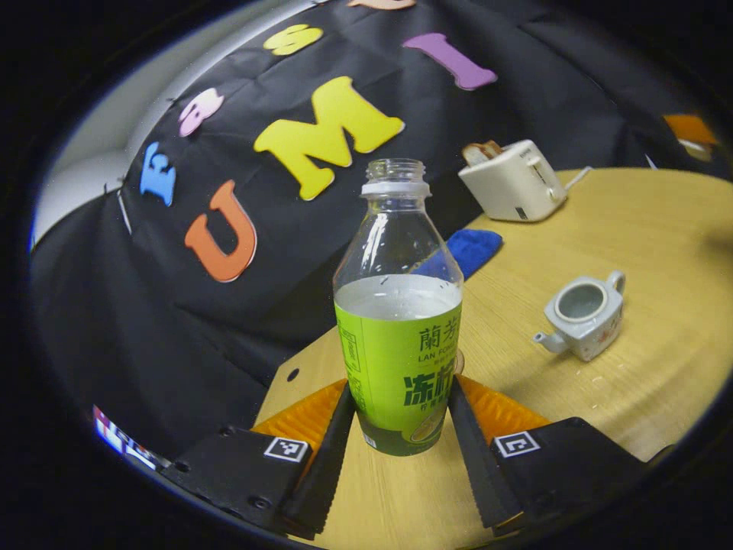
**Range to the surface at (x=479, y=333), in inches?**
10 in or so.

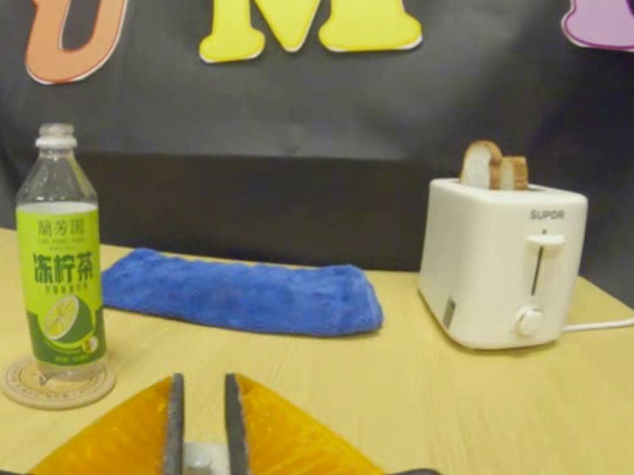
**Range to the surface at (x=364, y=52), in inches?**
22 in or so.

